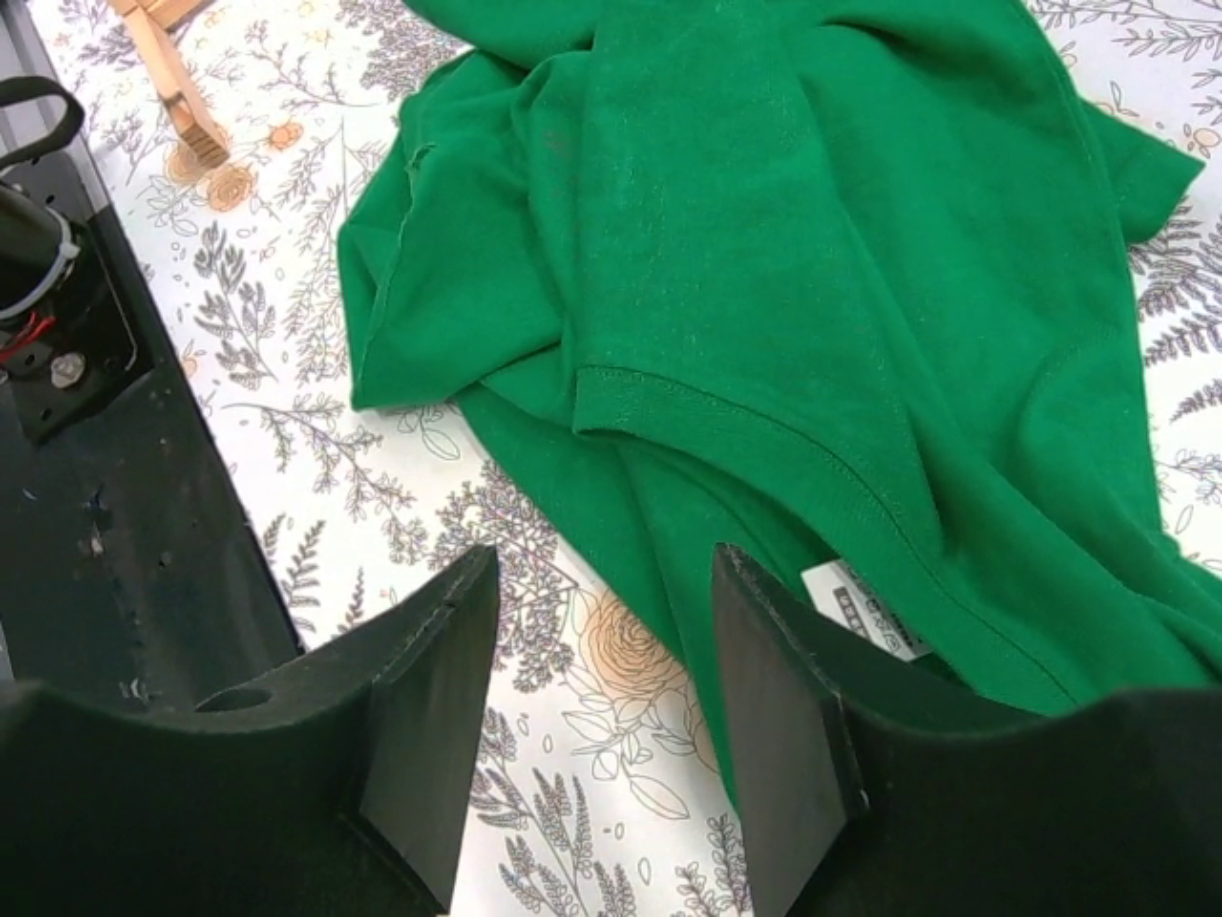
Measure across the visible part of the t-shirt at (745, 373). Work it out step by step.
True size ≈ 26.4 cm
Opposite edges: (355, 395), (1138, 352)
Apparent size = sqrt((1138 - 355)^2 + (395 - 352)^2) = 784 px
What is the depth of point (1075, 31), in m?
0.277
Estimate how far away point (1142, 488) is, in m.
0.214
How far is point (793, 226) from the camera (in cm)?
22.3
